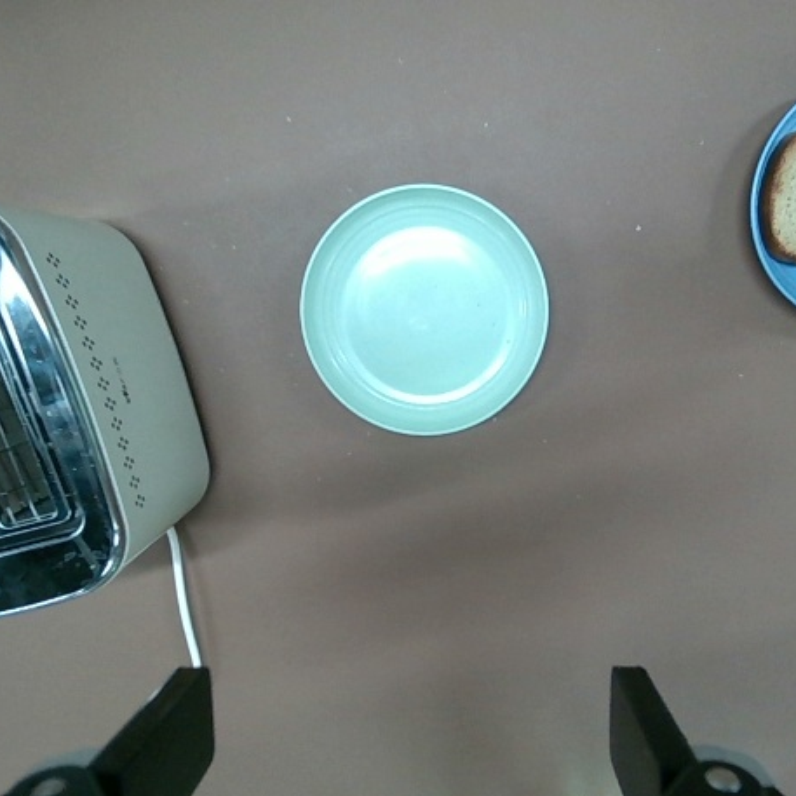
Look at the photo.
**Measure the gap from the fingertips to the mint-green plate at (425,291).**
~426 mm

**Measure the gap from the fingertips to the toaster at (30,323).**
~339 mm

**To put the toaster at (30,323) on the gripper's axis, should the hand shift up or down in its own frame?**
up

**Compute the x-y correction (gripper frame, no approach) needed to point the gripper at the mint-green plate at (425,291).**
left: 16 mm, then up: 137 mm

